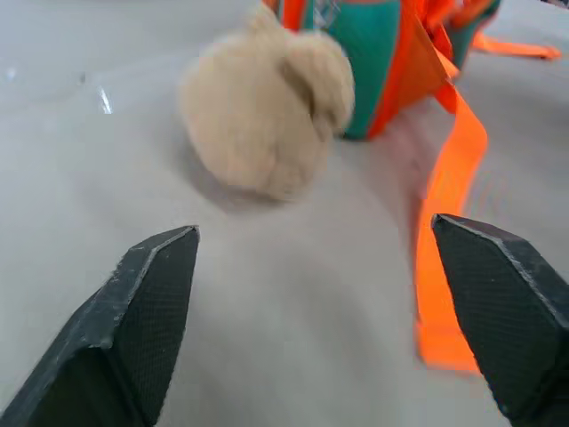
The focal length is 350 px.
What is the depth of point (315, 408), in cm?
11.9
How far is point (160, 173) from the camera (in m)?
0.201
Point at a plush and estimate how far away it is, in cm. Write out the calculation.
Position in the image: (268, 93)
Endpoints: (219, 180), (305, 33)
Size in pixels = sqrt((305 - 219)**2 + (180 - 33)**2) = 170 px
True size ~ 7.8 cm
Depth = focal length * true size / size in pixels = 350 * 7.8 / 170 = 16.1 cm
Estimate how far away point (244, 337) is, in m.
0.132
